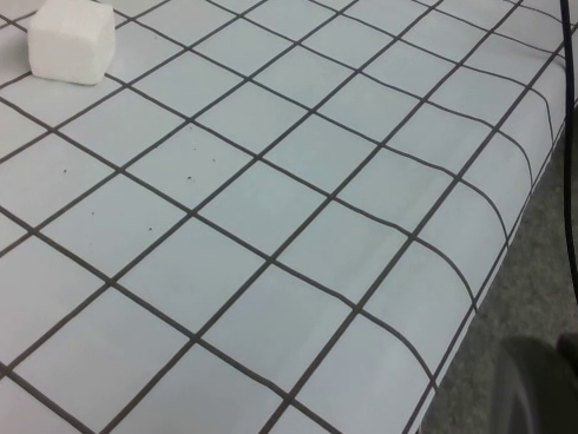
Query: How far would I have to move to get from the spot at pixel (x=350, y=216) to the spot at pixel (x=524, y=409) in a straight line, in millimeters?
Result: Looks like 221 millimeters.
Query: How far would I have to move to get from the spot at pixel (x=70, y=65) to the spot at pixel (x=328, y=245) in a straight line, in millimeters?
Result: Looks like 161 millimeters.
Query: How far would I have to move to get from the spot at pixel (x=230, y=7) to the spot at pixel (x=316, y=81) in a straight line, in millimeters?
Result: Looks like 89 millimeters.
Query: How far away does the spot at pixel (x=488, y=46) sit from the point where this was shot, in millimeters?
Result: It's 446 millimeters away.
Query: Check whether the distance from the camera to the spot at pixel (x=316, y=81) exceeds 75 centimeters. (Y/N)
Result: N.
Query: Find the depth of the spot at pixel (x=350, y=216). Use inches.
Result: Depth: 12.5 inches.
